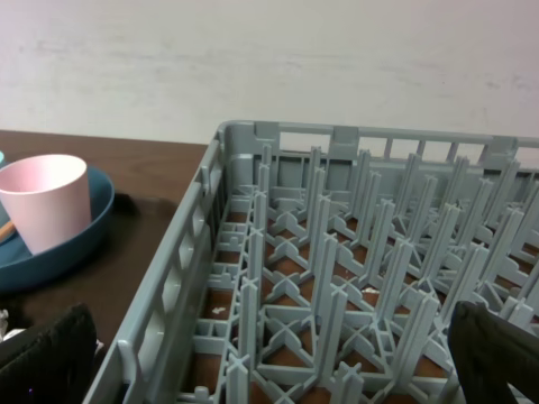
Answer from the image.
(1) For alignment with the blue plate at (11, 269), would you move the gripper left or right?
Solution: Left, as far as I can tell.
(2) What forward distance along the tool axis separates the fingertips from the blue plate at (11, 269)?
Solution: Around 161 mm to go.
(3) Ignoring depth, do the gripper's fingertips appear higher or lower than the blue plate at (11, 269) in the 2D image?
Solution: The gripper's fingertips are lower in the 2D image.
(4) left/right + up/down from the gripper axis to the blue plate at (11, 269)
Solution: Shift 198 mm left and 96 mm down.
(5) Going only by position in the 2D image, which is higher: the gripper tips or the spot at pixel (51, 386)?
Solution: The gripper tips are higher in the 2D image.
